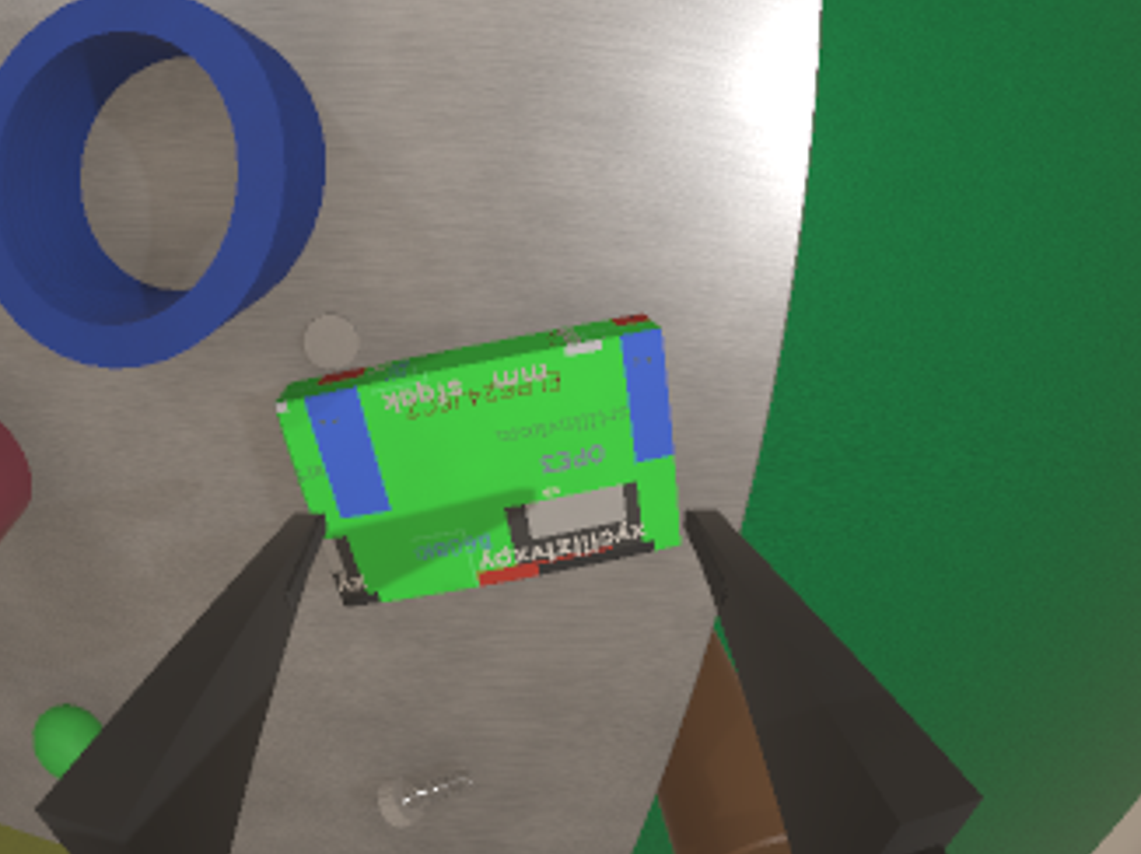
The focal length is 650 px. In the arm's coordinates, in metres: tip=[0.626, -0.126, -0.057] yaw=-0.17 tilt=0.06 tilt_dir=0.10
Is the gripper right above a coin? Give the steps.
Coin: at (330, 341)
Spot straight below the gripper: (496, 452)
Gap right in the image ≈ -0.052 m
Gap up in the image ≈ 0.031 m
Image right, in the arm's axes = (cos(yaw), sin(yaw)) = (cos(-0.17), sin(-0.17)) = (0.986, -0.169)
Image up, in the arm's axes = (-sin(yaw), cos(yaw)) = (0.169, 0.986)
Move = gap right · image right + gap up · image up = -0.052 · (0.986, -0.169) + 0.031 · (0.169, 0.986) = (-0.046, 0.039) m
New position = tip + move = (0.626, -0.126) + (-0.046, 0.039) = (0.580, -0.087) m
Length of the move = √((-0.046)² + 0.039²) = 0.060 m
Lined up (within 0.02 m)? 0.060 ≥ 0.02, so no
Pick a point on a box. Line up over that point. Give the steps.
Box: at (488, 460)
Spot straight below the gripper: (496, 452)
Gap right in the image ≈ -0.002 m
Gap up in the image ≈ -0.003 m
Image right, in the arm's axes = (cos(yaw), sin(yaw)) = (cos(-0.17), sin(-0.17)) = (0.986, -0.169)
Image up, in the arm's axes = (-sin(yaw), cos(yaw)) = (0.169, 0.986)
Move = gap right · image right + gap up · image up = -0.002 · (0.986, -0.169) + (-0.003) · (0.169, 0.986) = (-0.002, -0.003) m
New position = tip + move = (0.626, -0.126) + (-0.002, -0.003) = (0.624, -0.129) m
Length of the move = √((-0.002)² + (-0.003)²) = 0.004 m
Lined up to begin with (within 0.02 m)? 0.004 < 0.02, so yes
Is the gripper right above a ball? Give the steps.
Ball: at (64, 736)
Spot straight below the gripper: (496, 452)
Gap right in the image ≈ -0.203 m
Gap up in the image ≈ -0.140 m
Image right, in the arm's axes = (cos(yaw), sin(yaw)) = (cos(-0.17), sin(-0.17)) = (0.986, -0.169)
Image up, in the arm's axes = (-sin(yaw), cos(yaw)) = (0.169, 0.986)
Move = gap right · image right + gap up · image up = -0.203 · (0.986, -0.169) + (-0.140) · (0.169, 0.986) = (-0.224, -0.104) m
New position = tip + move = (0.626, -0.126) + (-0.224, -0.104) = (0.402, -0.230) m
Length of the move = √((-0.224)² + (-0.104)²) = 0.247 m
Lined up (within 0.02 m)? 0.247 ≥ 0.02, so no
